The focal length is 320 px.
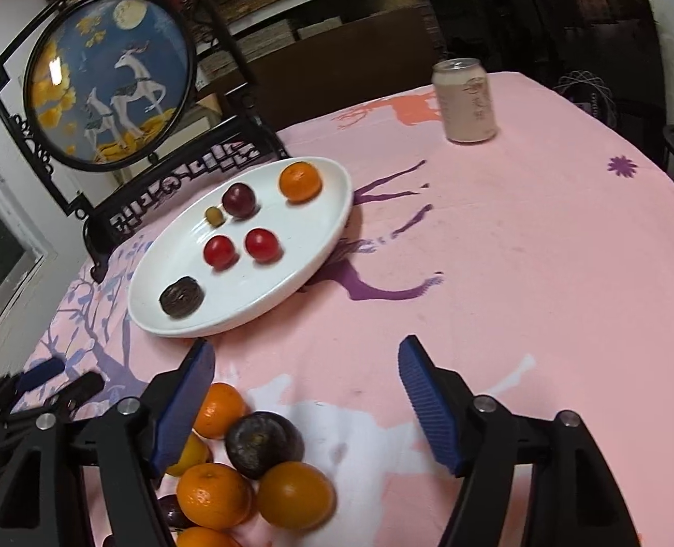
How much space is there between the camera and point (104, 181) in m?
1.202

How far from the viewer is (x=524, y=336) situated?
0.520 feet

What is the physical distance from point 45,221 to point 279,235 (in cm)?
132.8

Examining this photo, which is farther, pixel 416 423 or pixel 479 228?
pixel 479 228

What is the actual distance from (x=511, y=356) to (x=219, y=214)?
1.116 feet

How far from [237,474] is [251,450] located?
1.7cm

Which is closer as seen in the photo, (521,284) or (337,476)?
(337,476)

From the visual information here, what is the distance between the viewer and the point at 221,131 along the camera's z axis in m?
0.436

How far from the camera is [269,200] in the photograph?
0.366 meters

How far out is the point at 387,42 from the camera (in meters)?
0.845

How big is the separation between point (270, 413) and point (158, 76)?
1.558 feet

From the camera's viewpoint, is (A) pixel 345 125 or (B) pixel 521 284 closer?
(B) pixel 521 284

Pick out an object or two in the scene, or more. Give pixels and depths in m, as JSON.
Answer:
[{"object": "pale drink can", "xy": [465, 101], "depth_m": 0.281}]

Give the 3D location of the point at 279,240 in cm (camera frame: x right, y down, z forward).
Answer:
(-5.5, -3.2, 30.3)

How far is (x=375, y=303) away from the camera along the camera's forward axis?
218 mm

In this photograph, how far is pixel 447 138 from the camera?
0.342 m

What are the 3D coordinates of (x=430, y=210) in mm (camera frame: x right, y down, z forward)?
(80, -53, 261)

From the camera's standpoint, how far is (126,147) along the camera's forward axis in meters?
0.393
